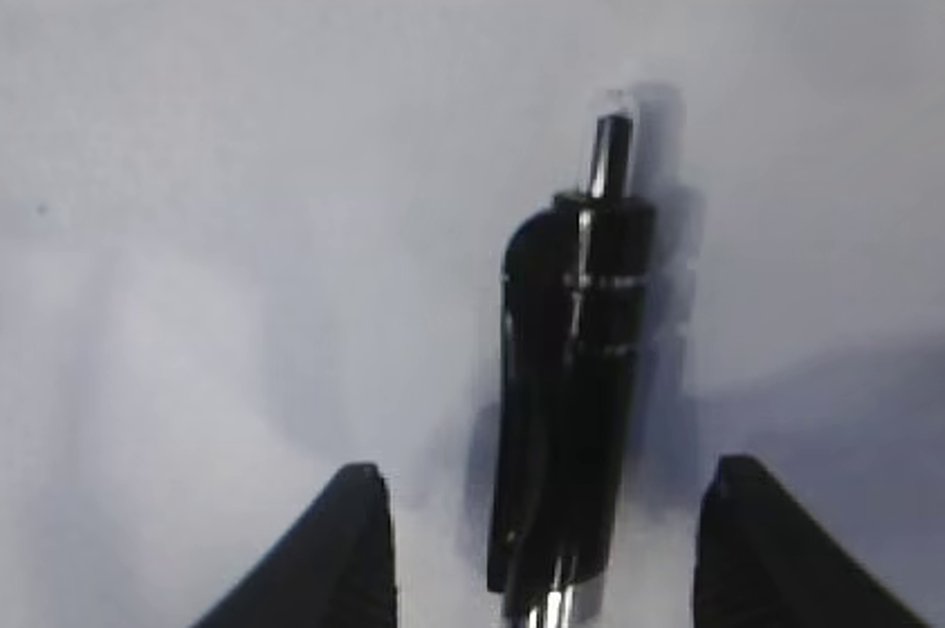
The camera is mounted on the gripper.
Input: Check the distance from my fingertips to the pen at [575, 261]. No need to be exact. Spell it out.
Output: three centimetres
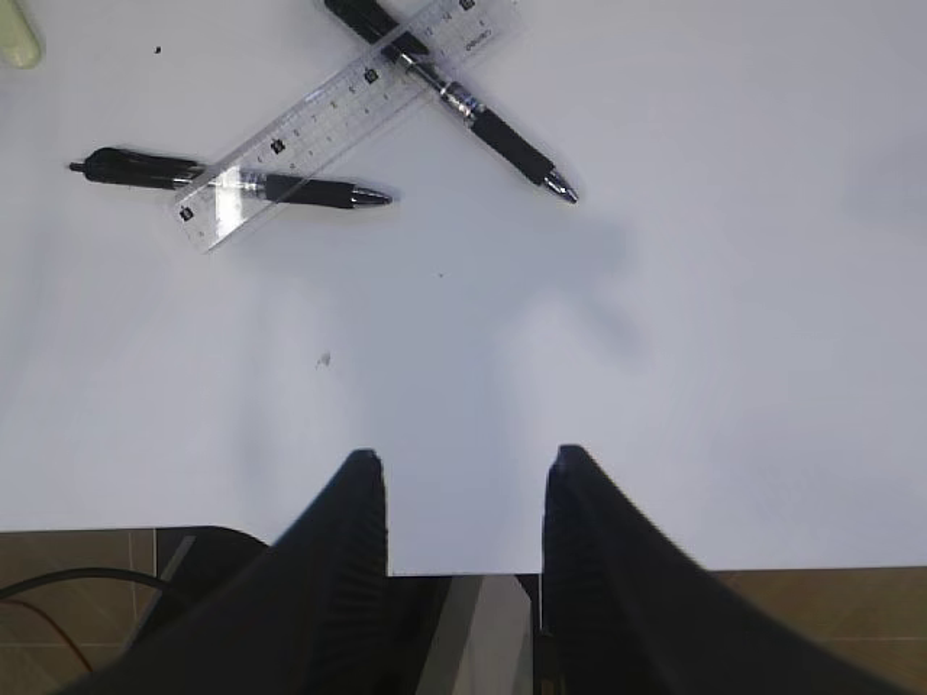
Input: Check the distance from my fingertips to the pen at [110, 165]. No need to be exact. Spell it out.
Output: twenty-seven centimetres
